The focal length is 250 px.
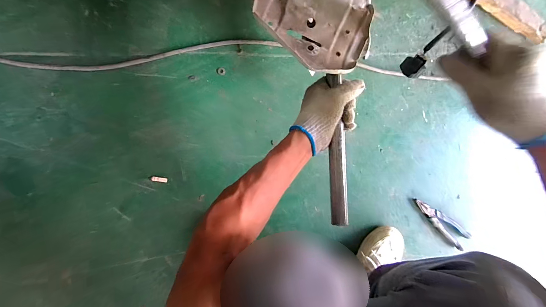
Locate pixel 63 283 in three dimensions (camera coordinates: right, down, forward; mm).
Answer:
(-510, 316, 599)

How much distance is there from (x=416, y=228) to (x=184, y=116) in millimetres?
702

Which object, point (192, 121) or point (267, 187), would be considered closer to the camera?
point (267, 187)

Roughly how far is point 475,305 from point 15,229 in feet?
2.882

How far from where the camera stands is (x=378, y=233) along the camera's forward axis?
0.653 meters

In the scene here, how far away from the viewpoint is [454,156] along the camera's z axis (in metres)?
0.706

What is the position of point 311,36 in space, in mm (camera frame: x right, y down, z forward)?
(61, -186, 390)

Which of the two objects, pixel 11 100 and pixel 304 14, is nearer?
pixel 304 14

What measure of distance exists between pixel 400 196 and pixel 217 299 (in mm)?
593

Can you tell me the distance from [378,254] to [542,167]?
0.424 metres

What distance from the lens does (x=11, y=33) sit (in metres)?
0.559

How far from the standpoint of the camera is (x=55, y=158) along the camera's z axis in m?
0.590

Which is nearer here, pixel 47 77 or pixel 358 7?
pixel 358 7

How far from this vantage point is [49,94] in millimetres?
581

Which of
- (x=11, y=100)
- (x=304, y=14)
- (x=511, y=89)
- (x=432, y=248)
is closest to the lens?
(x=511, y=89)

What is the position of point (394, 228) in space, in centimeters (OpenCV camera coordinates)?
(32.5, 20.1, 65.7)

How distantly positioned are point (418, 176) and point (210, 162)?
1.892 feet

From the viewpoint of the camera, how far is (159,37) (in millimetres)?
611

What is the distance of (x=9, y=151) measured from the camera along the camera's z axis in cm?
56.6

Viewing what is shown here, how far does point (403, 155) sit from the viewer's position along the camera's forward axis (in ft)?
2.267

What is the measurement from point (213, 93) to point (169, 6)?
0.239 m

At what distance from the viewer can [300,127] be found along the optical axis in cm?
35.9

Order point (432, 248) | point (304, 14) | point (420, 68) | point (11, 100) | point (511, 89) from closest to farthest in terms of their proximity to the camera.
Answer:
point (511, 89) < point (420, 68) < point (304, 14) < point (11, 100) < point (432, 248)
